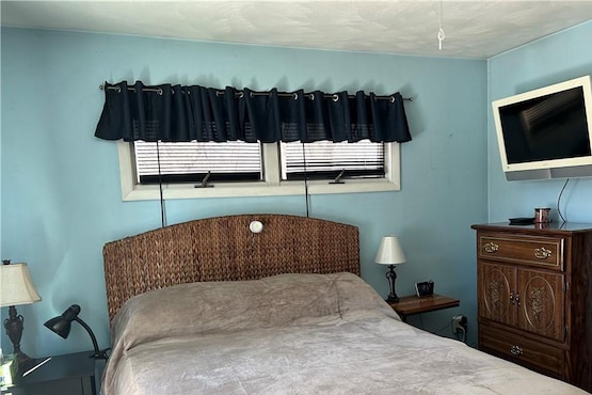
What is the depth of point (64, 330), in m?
2.71
